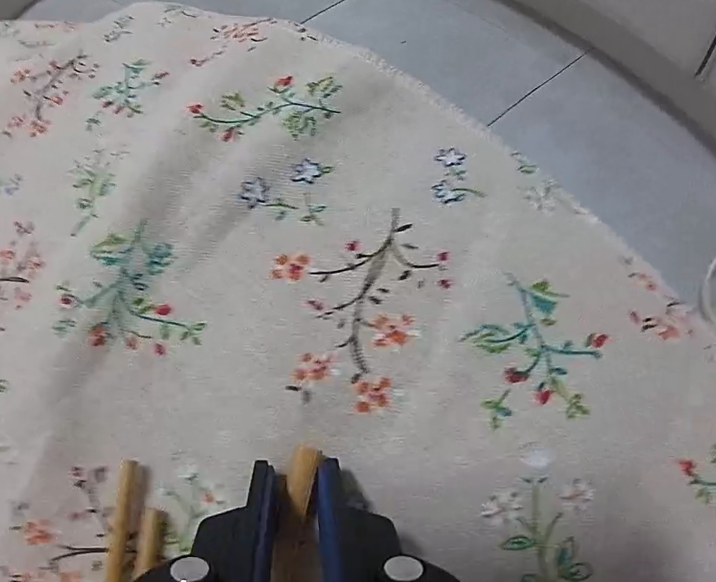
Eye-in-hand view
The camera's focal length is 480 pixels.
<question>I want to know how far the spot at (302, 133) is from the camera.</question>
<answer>Its depth is about 15.9 cm.</answer>
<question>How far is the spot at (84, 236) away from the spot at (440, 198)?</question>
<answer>Looks like 12.3 cm.</answer>
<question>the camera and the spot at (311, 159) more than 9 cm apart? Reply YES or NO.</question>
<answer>YES</answer>
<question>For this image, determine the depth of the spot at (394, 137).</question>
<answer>The spot at (394, 137) sits about 15.9 cm away.</answer>
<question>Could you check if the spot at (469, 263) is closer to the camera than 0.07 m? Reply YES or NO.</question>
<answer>NO</answer>
